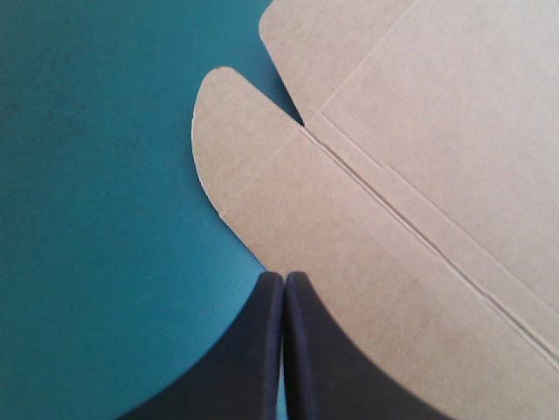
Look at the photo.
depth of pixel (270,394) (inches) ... 2.6
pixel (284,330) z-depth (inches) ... 3.9
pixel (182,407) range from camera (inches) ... 2.4
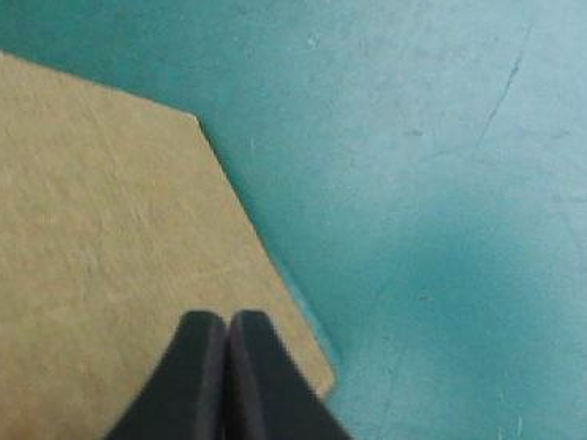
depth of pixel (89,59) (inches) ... 11.4
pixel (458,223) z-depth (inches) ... 10.4
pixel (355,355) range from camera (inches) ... 10.7
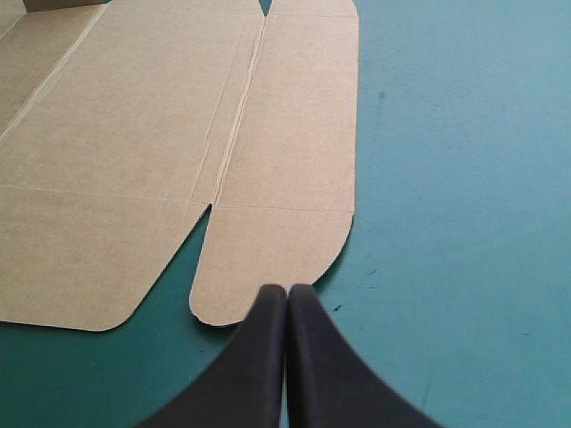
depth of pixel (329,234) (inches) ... 12.3
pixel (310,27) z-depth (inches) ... 19.2
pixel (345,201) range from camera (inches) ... 13.0
